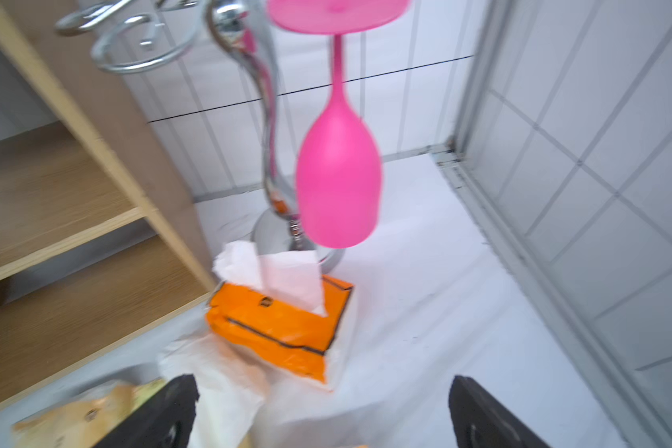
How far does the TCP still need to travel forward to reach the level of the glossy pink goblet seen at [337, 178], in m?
0.138 meters.
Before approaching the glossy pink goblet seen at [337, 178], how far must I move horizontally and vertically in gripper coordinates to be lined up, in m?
0.008 meters to the right, then 0.036 meters up.
